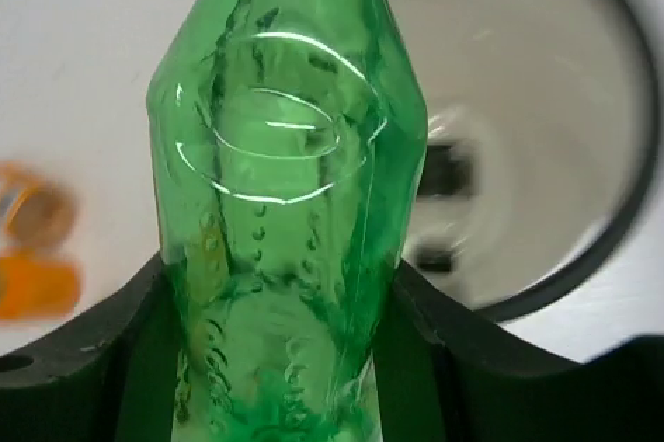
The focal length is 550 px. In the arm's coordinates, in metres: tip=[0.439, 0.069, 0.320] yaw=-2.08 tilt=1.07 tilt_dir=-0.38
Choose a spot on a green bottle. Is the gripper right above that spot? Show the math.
Green bottle: pixel (284, 194)
Going straight down, the gripper lands at: (275, 257)
Offset right in the image ≈ 0.015 m
Offset up in the image ≈ 0.008 m
Image right, in the arm's axes = (cos(yaw), sin(yaw)) = (cos(-2.08), sin(-2.08)) = (-0.487, -0.873)
Image up, in the arm's axes = (-sin(yaw), cos(yaw)) = (0.873, -0.487)
Move = offset right * image right + offset up * image up = 0.015 * (-0.487, -0.873) + 0.008 * (0.873, -0.487) = (0.000, -0.017) m
New position = tip + move = (0.439, 0.069) + (0.000, -0.017) = (0.439, 0.052) m
Length of the move = sqrt(0.000^2 + (-0.017)^2) = 0.017 m
Lined up (within 0.02 m)? 0.017 < 0.02, so yes
